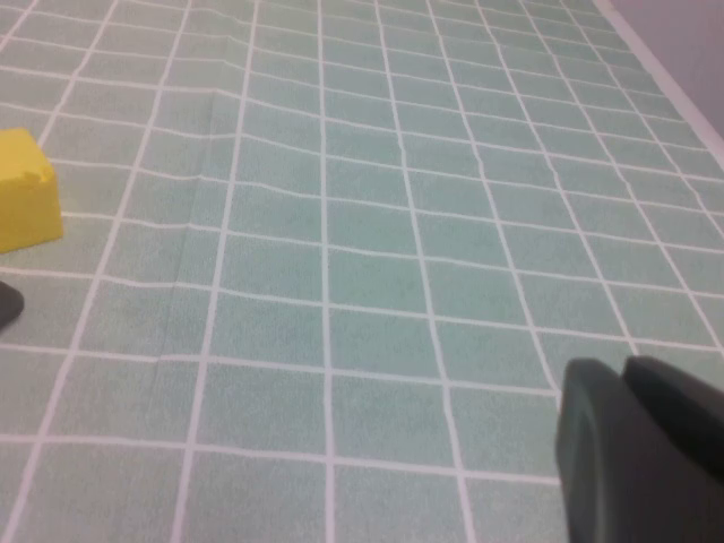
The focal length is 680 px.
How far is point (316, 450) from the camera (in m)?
0.263
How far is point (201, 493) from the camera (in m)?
0.241
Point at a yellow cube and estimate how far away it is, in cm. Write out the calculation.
Pixel: (31, 221)
Endpoints: (31, 137), (31, 244)
Size in pixels = 244 - 137 = 107 px
Real size: about 4.7 cm
Depth = focal length * real size / size in pixels = 680 * 4.7 / 107 = 29.9 cm
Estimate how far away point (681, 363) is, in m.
0.346
